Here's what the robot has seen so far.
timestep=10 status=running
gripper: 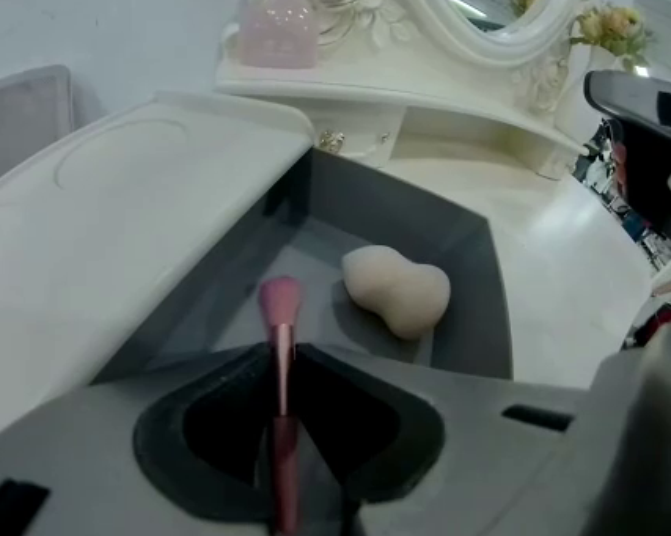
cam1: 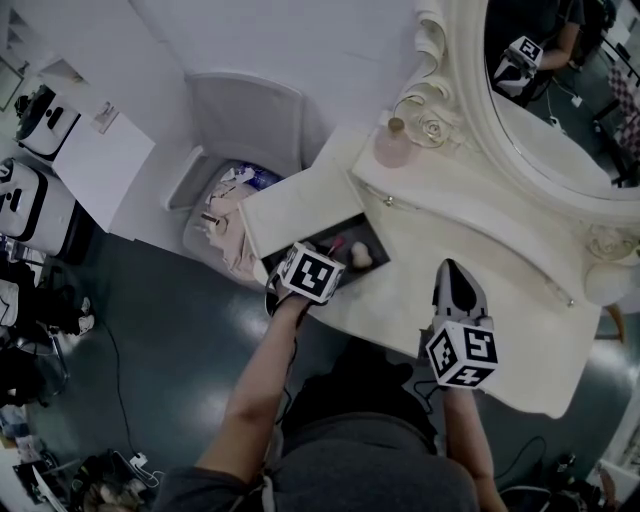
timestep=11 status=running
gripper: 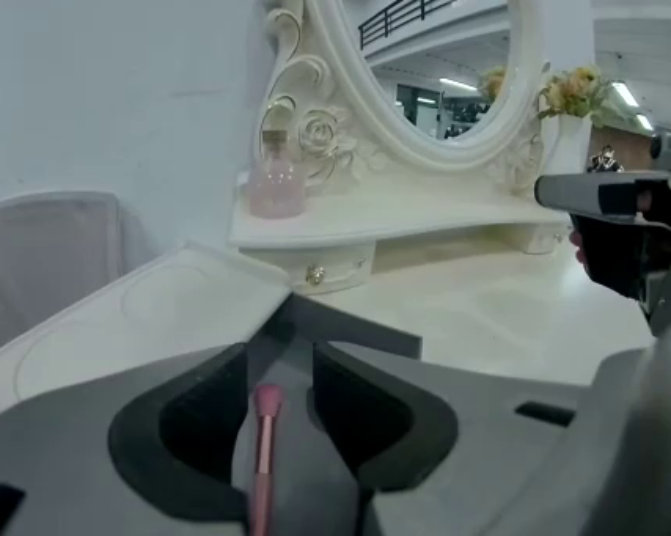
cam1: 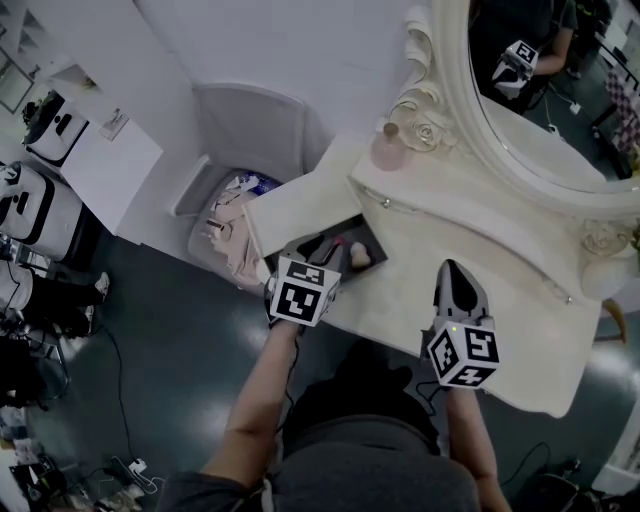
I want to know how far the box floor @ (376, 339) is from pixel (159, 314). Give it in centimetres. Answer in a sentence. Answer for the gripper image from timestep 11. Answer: The straight-line distance between the box floor @ (376, 339) and pixel (159, 314) is 17.6 centimeters.
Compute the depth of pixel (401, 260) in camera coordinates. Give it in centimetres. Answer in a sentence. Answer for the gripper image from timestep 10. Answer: Looking through the camera, pixel (401, 260) is about 13.3 centimeters away.
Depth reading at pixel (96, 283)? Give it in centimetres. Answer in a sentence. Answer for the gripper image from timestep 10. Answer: Pixel (96, 283) sits 5.1 centimeters from the camera.
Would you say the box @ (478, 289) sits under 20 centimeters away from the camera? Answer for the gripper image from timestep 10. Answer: yes
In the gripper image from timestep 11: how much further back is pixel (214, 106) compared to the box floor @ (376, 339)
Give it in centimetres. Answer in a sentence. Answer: The depth gap between the box floor @ (376, 339) and the farther pixel (214, 106) is 5.8 centimeters.
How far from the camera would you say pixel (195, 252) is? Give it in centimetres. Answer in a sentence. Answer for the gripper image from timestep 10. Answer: Pixel (195, 252) appears at a camera distance of 6.8 centimeters.
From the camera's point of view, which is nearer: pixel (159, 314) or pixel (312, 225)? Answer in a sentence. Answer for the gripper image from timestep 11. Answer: Between pixel (159, 314) and pixel (312, 225), the one that comes first in depth is pixel (159, 314).
